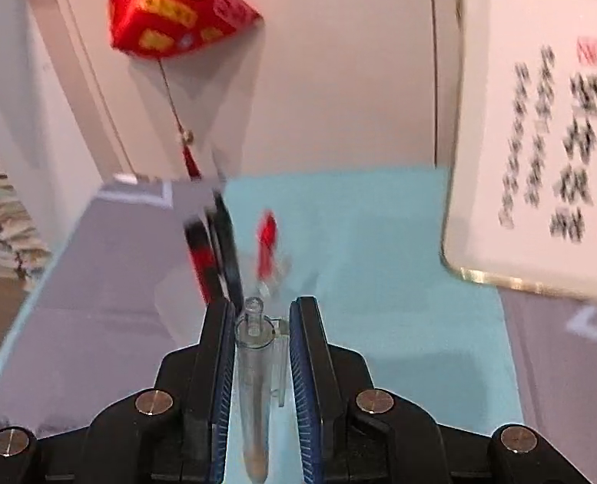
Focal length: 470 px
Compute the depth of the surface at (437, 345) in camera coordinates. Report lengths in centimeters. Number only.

33.4

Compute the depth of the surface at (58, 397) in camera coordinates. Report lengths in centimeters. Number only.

33.5

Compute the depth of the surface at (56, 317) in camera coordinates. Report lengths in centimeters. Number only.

39.6

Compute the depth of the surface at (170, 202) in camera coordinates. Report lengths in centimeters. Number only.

50.2

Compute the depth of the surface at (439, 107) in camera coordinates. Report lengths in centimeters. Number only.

64.0

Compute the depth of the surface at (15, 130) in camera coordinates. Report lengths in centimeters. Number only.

69.4

